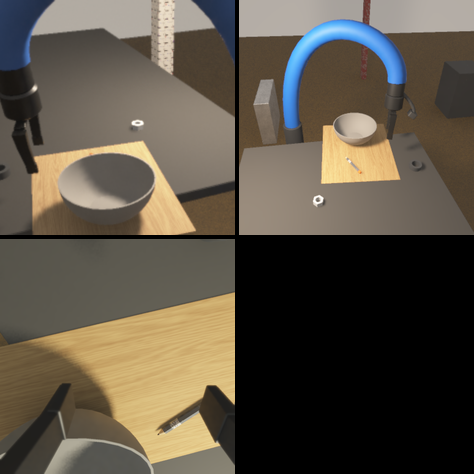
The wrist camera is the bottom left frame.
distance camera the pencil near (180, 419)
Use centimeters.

27.0 cm

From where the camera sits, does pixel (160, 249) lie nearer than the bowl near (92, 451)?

yes

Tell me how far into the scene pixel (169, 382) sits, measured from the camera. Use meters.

0.237 m

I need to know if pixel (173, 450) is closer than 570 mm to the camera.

yes

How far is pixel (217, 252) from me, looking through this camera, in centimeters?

16.3 cm

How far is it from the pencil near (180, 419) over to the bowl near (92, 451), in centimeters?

15.2 cm

